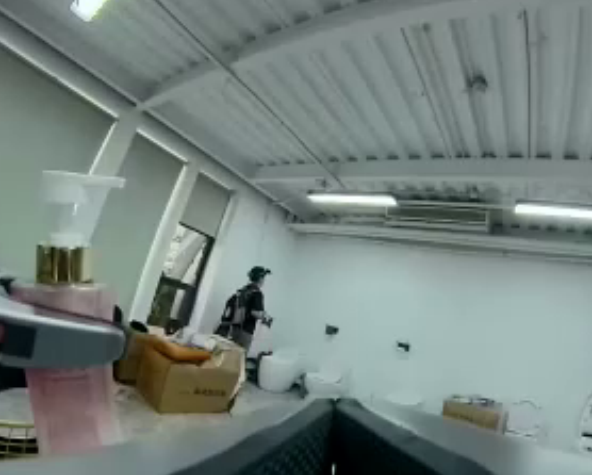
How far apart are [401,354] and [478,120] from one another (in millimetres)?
2952

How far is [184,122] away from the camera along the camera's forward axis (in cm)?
344.8

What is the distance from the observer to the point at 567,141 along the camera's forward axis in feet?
6.311

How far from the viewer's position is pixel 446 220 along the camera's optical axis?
3370mm

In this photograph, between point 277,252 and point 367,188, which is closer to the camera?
point 367,188

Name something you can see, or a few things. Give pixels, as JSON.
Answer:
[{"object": "bottle", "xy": [73, 414]}]

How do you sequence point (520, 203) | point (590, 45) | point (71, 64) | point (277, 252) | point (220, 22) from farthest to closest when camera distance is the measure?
point (277, 252) → point (71, 64) → point (520, 203) → point (220, 22) → point (590, 45)

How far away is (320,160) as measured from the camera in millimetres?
3386

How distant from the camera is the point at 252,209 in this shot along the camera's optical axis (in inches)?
184.35

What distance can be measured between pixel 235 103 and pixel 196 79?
0.586m

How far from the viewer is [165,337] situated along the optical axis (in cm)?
281.5

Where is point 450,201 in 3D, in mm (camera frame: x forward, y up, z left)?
(3324, 417, -1715)

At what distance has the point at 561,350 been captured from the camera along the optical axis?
8.998ft

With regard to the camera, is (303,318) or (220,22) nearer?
(220,22)

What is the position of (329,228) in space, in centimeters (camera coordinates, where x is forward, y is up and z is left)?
(468.1, 12.7, -47.9)

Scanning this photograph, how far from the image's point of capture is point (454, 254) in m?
3.888

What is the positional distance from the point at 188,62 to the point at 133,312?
8.831 feet

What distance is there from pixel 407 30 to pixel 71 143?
3244 millimetres
